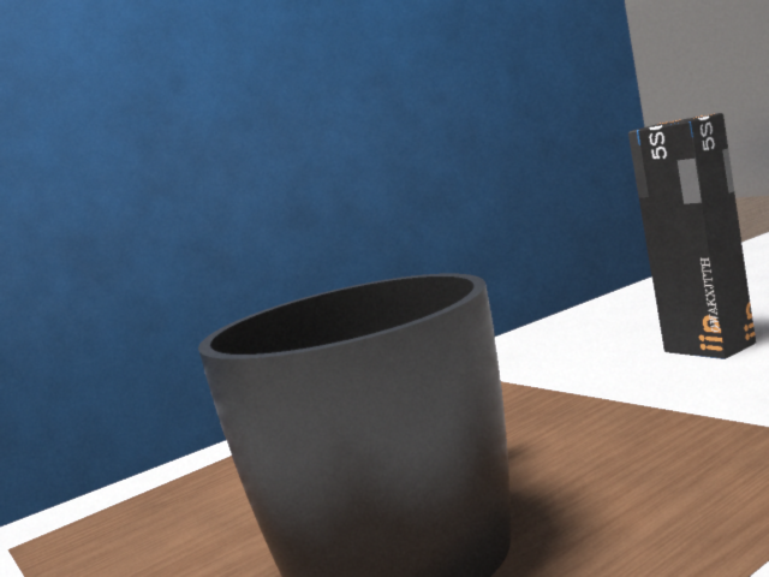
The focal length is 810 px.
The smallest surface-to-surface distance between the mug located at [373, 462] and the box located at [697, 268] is 0.139 meters.
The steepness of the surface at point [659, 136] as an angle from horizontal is 90 degrees.
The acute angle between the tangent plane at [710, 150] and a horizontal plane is 90 degrees.
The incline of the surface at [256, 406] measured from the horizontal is 88 degrees.
